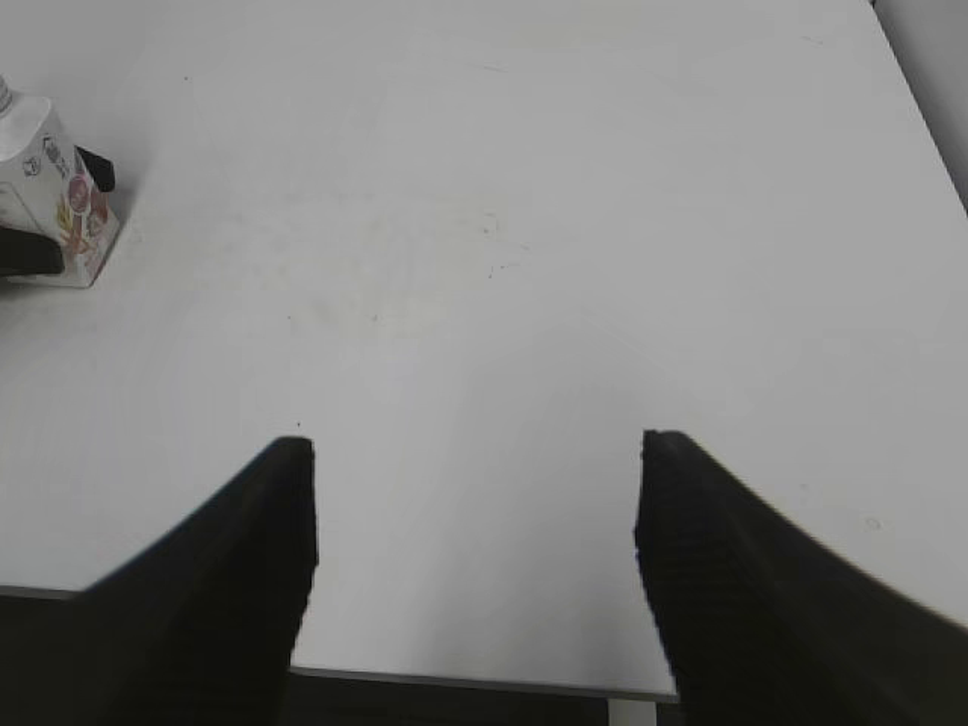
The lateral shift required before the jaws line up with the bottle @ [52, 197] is 22.5 centimeters left.
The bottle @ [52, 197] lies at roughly 40.3 centimeters from the camera.
